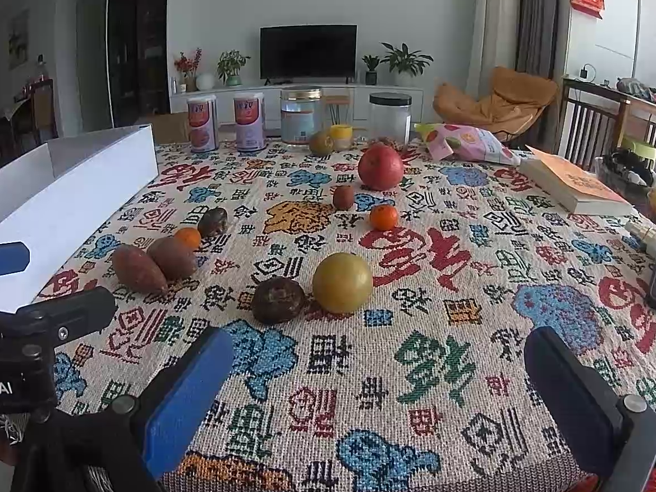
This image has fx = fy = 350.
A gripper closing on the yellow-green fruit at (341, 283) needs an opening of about 49 mm.
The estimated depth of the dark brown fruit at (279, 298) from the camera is 267 mm.
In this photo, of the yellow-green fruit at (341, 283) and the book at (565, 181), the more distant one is the book.
